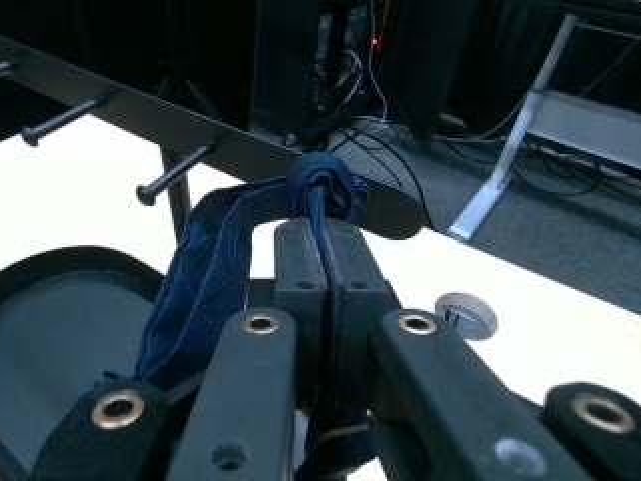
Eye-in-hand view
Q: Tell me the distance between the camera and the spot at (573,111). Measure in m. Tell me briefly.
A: Roughly 1.35 m.
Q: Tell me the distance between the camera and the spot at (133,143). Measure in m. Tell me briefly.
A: Roughly 0.51 m.
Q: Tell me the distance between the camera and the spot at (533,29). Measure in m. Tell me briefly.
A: Roughly 1.56 m.
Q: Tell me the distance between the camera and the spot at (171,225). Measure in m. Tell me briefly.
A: Roughly 0.41 m.
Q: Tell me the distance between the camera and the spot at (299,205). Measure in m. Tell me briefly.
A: Roughly 0.13 m.
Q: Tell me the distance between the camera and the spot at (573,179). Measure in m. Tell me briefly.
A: Roughly 1.73 m.
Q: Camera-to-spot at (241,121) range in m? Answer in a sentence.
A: The depth is 1.50 m.
